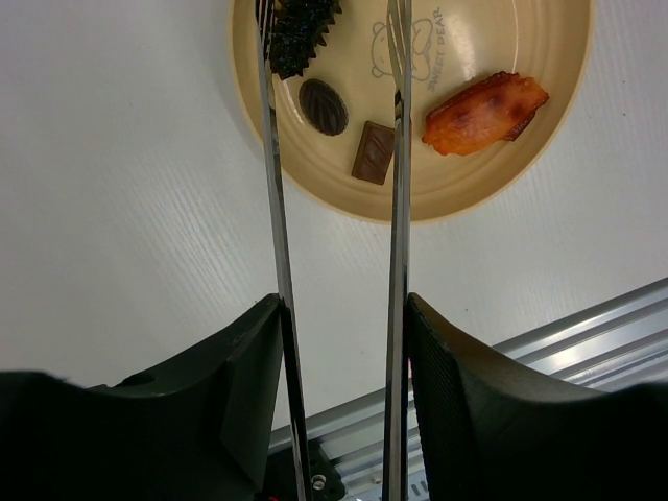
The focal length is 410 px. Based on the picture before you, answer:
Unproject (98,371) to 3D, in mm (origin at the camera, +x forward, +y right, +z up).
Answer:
(318, -190, -94)

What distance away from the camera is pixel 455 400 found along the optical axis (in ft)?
0.267

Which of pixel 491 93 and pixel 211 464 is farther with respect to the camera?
pixel 491 93

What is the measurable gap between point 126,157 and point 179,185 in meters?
0.036

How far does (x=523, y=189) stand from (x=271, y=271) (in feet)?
0.610

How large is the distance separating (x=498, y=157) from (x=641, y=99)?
0.336 ft

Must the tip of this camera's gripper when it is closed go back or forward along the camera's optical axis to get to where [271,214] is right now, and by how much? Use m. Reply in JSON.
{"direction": "forward", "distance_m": 0.129}

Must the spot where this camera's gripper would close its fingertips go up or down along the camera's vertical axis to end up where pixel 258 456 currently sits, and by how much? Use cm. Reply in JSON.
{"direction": "down", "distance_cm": 3.5}

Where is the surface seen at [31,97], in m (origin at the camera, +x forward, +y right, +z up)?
(0.242, -0.184, 0.092)

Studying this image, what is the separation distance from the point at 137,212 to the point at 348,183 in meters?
0.142

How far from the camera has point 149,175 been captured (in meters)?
0.263

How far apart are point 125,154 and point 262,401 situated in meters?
0.211

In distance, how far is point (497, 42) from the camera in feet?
0.791

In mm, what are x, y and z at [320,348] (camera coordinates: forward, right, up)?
(321, -15, -76)

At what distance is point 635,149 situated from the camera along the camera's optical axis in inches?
10.85

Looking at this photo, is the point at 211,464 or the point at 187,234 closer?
the point at 211,464

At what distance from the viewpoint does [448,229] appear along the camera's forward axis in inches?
11.38

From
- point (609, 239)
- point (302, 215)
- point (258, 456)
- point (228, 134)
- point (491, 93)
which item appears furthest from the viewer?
point (609, 239)

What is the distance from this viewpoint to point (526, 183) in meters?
0.280

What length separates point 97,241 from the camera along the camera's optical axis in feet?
0.912

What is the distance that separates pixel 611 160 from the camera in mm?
277

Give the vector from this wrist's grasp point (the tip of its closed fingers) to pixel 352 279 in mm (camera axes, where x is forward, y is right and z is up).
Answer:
(151, 8, -1)

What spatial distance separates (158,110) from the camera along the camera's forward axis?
0.248 metres

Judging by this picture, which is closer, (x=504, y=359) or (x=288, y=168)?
(x=504, y=359)

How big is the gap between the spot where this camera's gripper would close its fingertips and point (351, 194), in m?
0.126

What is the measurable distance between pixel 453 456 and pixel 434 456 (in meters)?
0.019

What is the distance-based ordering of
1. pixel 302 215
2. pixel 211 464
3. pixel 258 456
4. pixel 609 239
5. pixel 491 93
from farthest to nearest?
pixel 609 239
pixel 302 215
pixel 491 93
pixel 258 456
pixel 211 464
